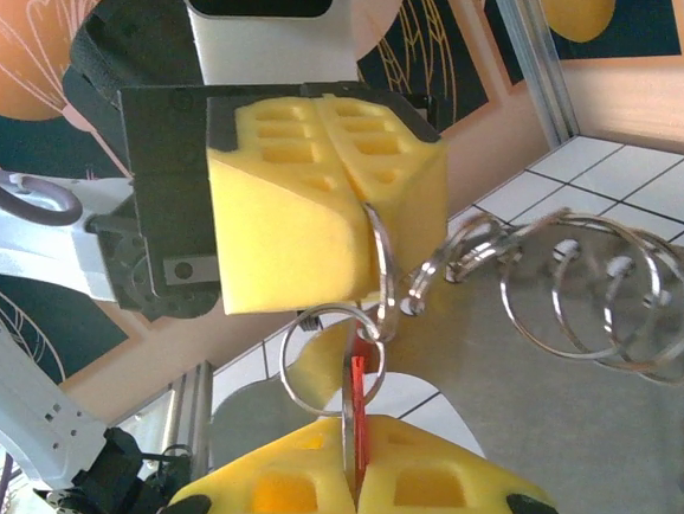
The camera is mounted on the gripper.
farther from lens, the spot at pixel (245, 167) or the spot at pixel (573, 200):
The spot at pixel (573, 200).
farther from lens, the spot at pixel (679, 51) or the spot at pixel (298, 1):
The spot at pixel (679, 51).
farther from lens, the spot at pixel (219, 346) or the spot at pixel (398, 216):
The spot at pixel (219, 346).
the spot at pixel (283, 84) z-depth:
14.2 cm.
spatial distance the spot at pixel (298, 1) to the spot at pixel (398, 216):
8.9 cm.
